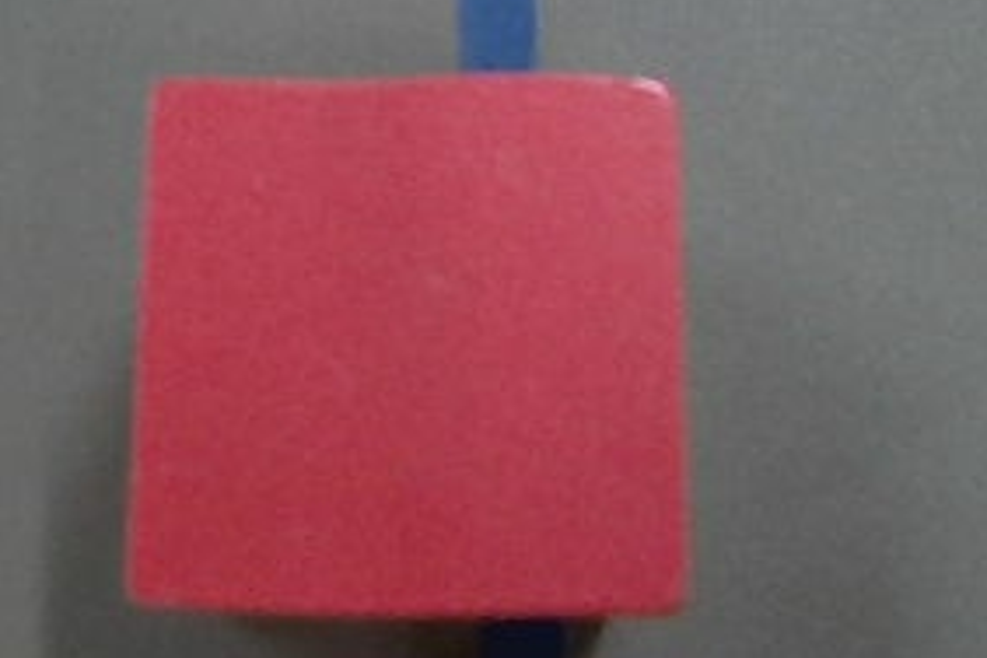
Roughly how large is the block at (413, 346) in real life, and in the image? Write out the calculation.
Actual span ≈ 5.0 cm
Opposite edges: (141, 346), (680, 346)
Apparent span = 680 - 141 = 539 px
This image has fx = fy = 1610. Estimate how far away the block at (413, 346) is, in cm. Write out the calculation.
Depth = focal length · actual span / apparent span = 1610 · 5.0 / 539 = 14.9 cm
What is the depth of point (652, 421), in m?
0.15
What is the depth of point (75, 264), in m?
0.20
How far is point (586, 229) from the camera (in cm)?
14.9
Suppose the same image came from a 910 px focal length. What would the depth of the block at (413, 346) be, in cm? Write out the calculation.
Depth = focal length · actual span / apparent span = 910 · 5.0 / 539 = 8.4 cm
